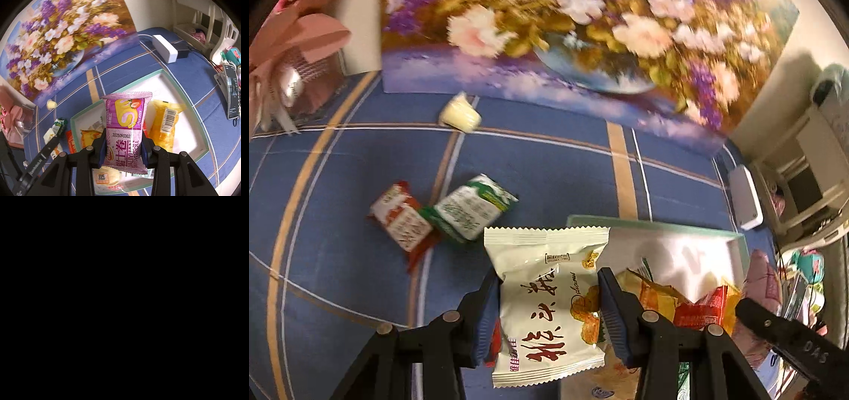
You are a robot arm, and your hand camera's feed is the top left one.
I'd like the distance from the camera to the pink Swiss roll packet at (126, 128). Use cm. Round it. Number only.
9
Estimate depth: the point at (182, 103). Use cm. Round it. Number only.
19
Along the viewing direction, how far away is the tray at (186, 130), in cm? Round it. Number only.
17
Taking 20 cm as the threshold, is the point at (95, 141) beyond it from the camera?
no
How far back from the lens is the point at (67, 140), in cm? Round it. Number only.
25
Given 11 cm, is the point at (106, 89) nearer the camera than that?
no
